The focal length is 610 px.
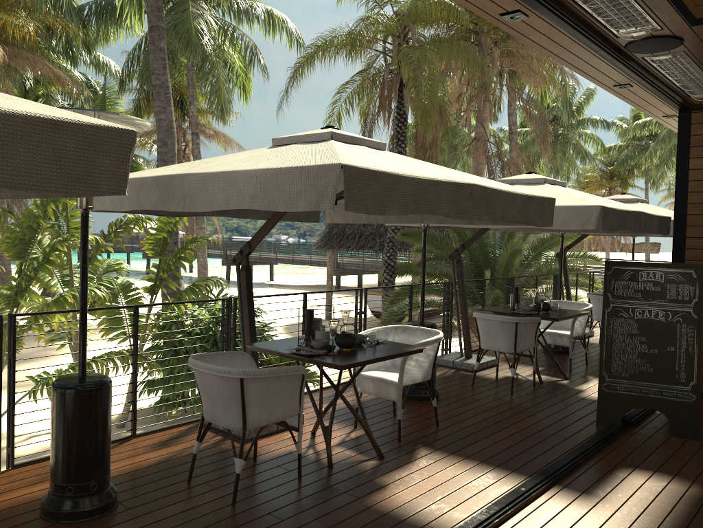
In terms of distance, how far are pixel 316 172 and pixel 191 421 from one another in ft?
9.60

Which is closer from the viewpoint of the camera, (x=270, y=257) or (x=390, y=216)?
(x=390, y=216)

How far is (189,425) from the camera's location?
4852mm

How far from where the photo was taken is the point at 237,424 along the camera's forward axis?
3.52 m

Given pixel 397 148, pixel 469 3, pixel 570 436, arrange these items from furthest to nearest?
pixel 397 148 > pixel 570 436 > pixel 469 3

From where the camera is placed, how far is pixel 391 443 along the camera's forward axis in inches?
180

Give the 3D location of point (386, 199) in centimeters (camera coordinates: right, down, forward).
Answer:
(17, -26, 296)

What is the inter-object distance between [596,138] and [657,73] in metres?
48.2

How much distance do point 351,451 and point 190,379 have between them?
653cm

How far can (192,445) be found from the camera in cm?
441

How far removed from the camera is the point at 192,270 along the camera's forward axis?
5791 cm

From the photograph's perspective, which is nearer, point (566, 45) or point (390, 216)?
point (566, 45)

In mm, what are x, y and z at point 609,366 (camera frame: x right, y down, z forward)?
(2221, 976, 5231)

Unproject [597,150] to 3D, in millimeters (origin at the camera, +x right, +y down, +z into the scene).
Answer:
(20083, -8323, 49670)

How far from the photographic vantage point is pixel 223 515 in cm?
333

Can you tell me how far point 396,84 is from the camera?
43.3 ft

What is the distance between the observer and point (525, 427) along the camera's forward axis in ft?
16.6

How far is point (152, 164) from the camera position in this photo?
113 feet

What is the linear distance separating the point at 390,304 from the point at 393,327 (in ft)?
25.1

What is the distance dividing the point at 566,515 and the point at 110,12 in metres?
22.1

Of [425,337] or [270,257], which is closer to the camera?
[425,337]

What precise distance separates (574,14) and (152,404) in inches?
410

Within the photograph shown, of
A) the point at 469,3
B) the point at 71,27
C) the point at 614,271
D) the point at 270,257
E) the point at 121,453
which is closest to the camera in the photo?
the point at 469,3
